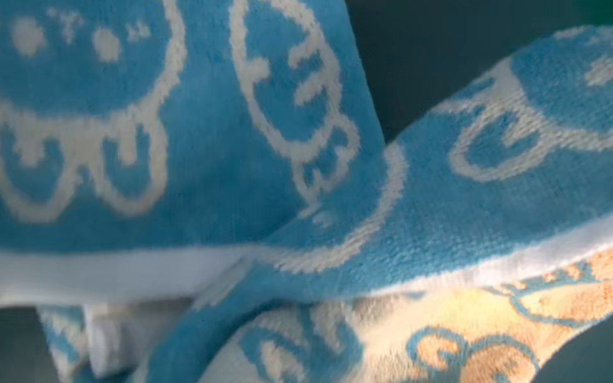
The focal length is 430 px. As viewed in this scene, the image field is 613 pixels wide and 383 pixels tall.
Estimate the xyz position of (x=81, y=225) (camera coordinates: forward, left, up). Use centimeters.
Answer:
(12.3, 5.6, -0.8)

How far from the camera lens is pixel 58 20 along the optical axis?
0.119 metres

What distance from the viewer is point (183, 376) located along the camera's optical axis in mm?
116

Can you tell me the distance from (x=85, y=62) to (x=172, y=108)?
2.2 cm

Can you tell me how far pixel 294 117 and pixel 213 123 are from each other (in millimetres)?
25

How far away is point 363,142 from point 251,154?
40 millimetres

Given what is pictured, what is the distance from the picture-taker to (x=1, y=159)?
4.60 inches

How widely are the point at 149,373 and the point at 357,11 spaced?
0.132 m

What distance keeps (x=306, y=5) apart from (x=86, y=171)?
78 mm

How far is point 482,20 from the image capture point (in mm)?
190

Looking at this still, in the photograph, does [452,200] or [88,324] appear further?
[88,324]

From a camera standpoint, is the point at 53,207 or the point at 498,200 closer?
the point at 498,200

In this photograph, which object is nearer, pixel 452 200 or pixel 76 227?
pixel 452 200

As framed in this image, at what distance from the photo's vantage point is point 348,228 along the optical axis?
102 millimetres

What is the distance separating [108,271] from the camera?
124 millimetres

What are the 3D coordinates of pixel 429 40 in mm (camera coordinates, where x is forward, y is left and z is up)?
(181, -53, 60)

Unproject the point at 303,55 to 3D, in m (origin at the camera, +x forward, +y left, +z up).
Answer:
(0.143, 0.000, 0.041)

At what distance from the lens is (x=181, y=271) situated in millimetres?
127

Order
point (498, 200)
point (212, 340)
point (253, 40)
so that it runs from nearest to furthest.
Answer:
point (498, 200) → point (212, 340) → point (253, 40)

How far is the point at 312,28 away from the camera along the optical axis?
0.144 m

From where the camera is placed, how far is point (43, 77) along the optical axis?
11.8 centimetres

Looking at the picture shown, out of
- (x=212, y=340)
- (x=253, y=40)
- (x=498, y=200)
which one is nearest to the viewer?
(x=498, y=200)

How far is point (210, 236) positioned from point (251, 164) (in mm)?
24
